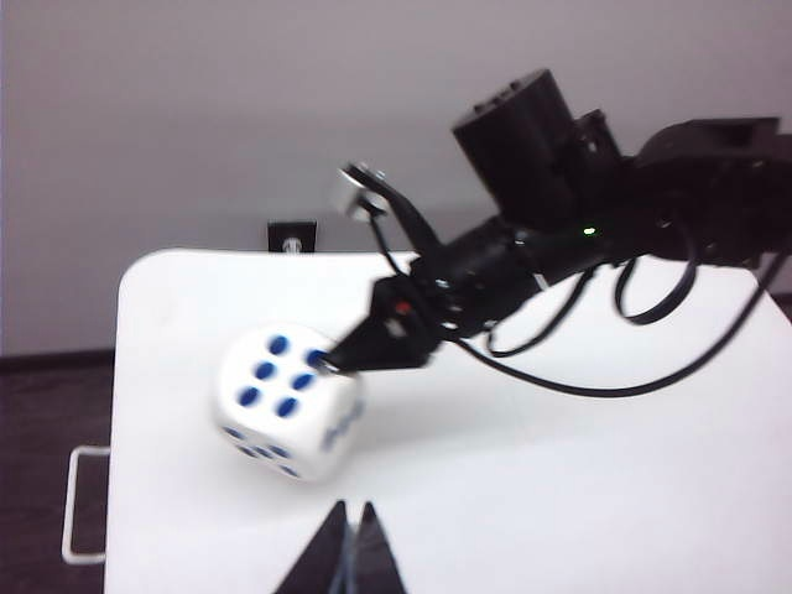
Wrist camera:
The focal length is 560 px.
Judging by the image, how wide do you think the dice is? 0.107 m
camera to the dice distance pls 0.340 m
